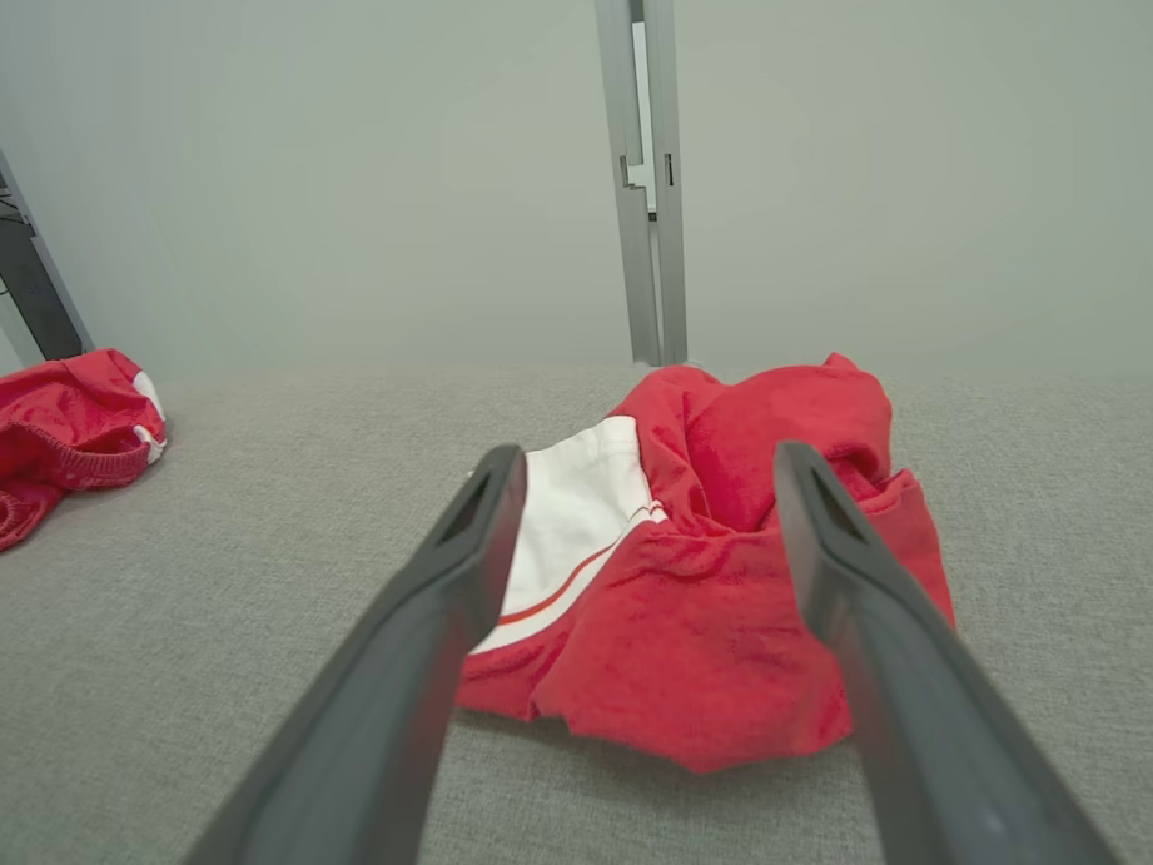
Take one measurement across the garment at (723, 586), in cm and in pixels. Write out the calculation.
True span ≈ 14.9 cm
Endpoints: (675, 760), (785, 368)
Span in pixels = √((785 − 675)² + (760 − 368)²) = 407 px
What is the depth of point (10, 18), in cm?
82.4
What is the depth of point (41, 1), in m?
0.802
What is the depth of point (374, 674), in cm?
6.5
